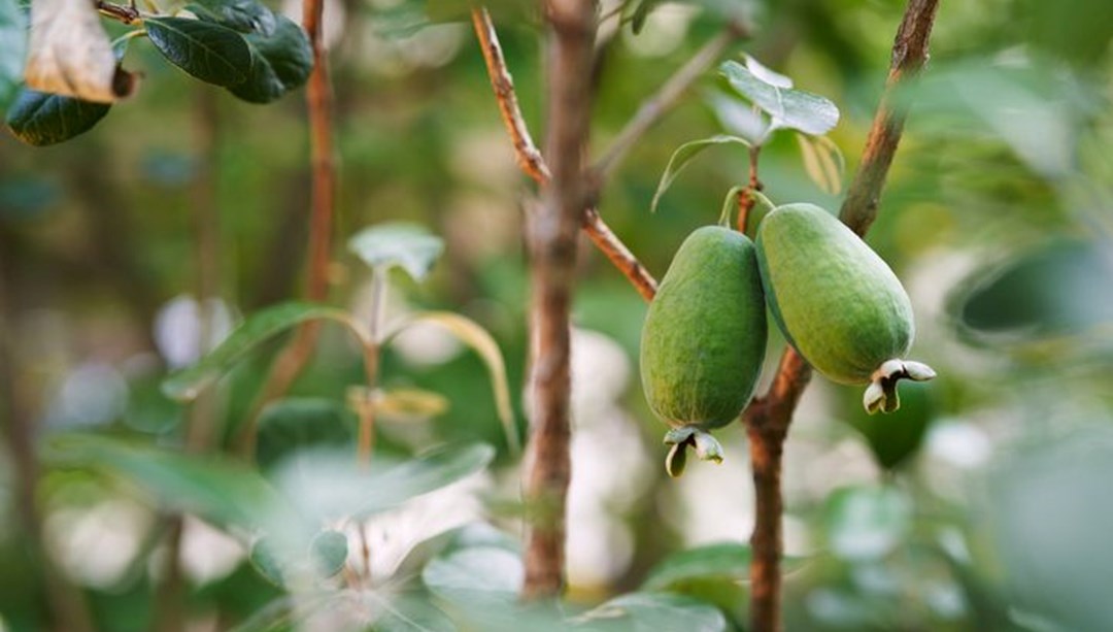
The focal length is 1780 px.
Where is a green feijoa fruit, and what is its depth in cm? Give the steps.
Position in the image: (704, 337)
Edges: (675, 473), (719, 226)
Size in the image = sqrt((719 - 675)**2 + (473 - 226)**2) = 251 px
Physical size ~ 5.4 cm
Depth = focal length * physical size / size in the image = 1780 * 5.4 / 251 = 38.3 cm
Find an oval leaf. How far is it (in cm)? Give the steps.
Position in the image: (372, 487)
Edges: (280, 489), (490, 462)
Size in the image = sqrt((490 - 280)**2 + (489 - 462)**2) = 212 px
Physical size ~ 5.4 cm
Depth = focal length * physical size / size in the image = 1780 * 5.4 / 212 = 45.3 cm
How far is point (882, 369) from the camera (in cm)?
37.8
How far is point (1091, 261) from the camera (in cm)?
40.8
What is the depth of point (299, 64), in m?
0.442
